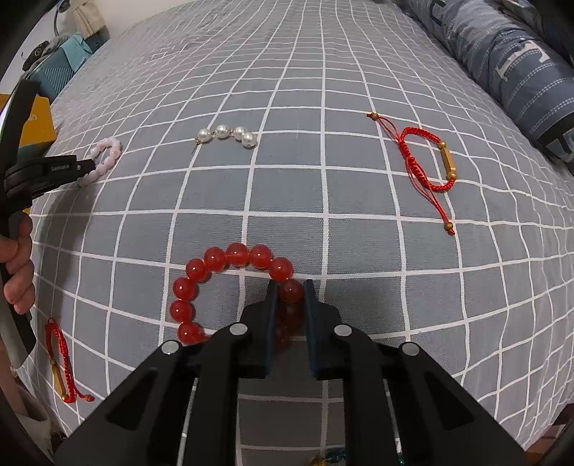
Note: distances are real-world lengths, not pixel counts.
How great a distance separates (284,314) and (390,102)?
0.753ft

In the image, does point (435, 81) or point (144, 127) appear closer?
point (144, 127)

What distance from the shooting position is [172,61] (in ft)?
0.914

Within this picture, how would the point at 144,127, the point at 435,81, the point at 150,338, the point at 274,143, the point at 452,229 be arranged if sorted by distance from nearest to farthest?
the point at 150,338, the point at 452,229, the point at 274,143, the point at 144,127, the point at 435,81

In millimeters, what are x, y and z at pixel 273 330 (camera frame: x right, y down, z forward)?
(-8, 39, 82)

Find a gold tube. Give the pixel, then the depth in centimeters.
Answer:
(448, 161), 14.7 centimeters

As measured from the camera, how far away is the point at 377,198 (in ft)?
0.463

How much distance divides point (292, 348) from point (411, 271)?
0.084 metres

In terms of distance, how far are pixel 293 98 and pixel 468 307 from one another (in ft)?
0.765

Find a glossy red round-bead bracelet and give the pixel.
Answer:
[215,265]

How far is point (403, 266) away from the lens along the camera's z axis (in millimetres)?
124

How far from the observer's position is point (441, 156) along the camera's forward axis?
0.515ft

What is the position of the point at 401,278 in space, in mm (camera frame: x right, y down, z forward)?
(66, 27, 121)

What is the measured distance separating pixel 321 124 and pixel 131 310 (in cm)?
20.3

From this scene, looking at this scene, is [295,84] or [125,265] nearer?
[125,265]

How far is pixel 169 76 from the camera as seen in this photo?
244 mm

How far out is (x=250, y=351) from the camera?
69mm

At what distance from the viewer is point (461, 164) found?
15.4 cm

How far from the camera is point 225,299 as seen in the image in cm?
11.8

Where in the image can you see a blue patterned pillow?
(509, 72)
